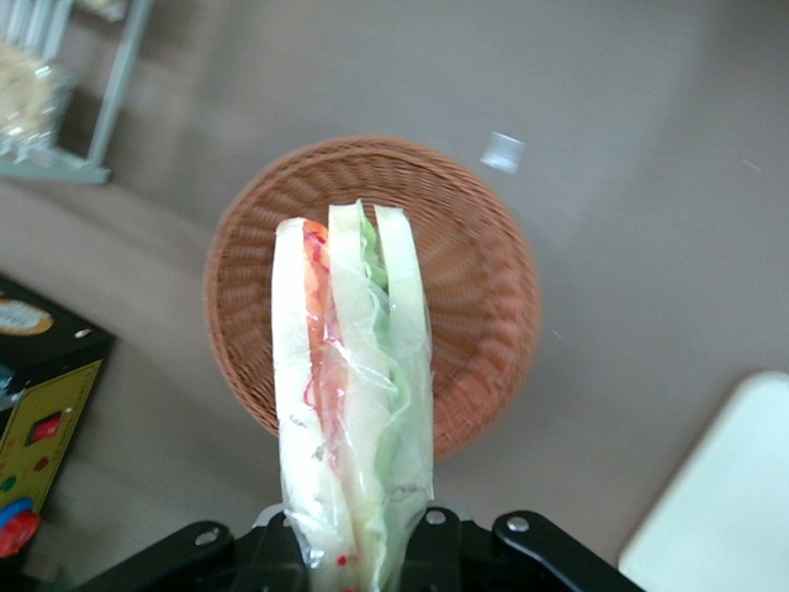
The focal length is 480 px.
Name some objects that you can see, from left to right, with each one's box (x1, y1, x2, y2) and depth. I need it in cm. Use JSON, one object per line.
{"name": "clear plastic package", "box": [0, 42, 74, 147], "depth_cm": 38.7}
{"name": "black and yellow machine", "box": [0, 275, 113, 561], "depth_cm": 41.6}
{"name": "light blue rack", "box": [0, 0, 153, 184], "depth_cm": 43.8}
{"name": "brown wicker basket", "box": [206, 137, 540, 459], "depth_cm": 44.0}
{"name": "clear plastic package", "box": [272, 202, 433, 592], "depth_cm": 13.9}
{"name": "white tray", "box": [619, 372, 789, 592], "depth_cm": 47.0}

